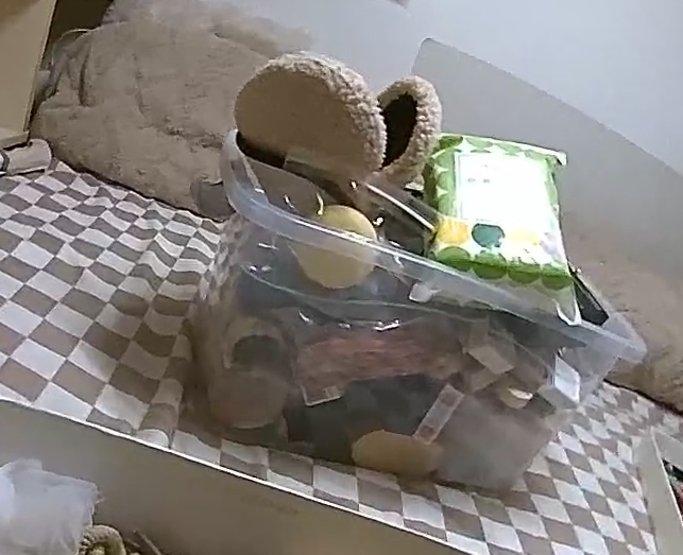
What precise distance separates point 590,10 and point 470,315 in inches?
39.59

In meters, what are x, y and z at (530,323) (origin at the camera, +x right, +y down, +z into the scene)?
(0.153, 0.030, 0.516)

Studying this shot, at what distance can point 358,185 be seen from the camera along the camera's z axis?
1.561 ft

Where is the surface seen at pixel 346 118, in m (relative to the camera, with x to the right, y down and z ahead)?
(0.007, -0.111, 0.448)

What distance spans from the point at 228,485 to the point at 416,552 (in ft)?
0.32

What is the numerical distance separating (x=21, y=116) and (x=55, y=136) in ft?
0.25

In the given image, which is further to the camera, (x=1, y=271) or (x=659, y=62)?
(x=659, y=62)

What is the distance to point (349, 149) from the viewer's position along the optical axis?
1.507 feet

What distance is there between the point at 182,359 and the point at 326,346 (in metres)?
0.15

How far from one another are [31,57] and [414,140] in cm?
70.7

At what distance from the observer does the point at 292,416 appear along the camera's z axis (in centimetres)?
52.3

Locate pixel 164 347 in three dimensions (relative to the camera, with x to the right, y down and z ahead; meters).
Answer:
(-0.161, 0.062, 0.577)

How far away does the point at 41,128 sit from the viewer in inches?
36.34

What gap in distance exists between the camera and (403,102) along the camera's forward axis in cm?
51.8

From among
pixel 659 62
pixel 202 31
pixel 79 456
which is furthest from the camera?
pixel 659 62

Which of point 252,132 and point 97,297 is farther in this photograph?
point 97,297

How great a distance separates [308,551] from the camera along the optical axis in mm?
282

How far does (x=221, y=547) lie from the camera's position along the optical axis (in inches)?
10.74

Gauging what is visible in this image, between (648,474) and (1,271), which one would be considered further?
(648,474)

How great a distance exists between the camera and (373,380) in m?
0.52

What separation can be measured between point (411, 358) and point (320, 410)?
0.09 meters

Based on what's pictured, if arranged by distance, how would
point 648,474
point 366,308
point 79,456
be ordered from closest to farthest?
1. point 79,456
2. point 366,308
3. point 648,474

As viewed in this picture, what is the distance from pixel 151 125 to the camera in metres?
0.94
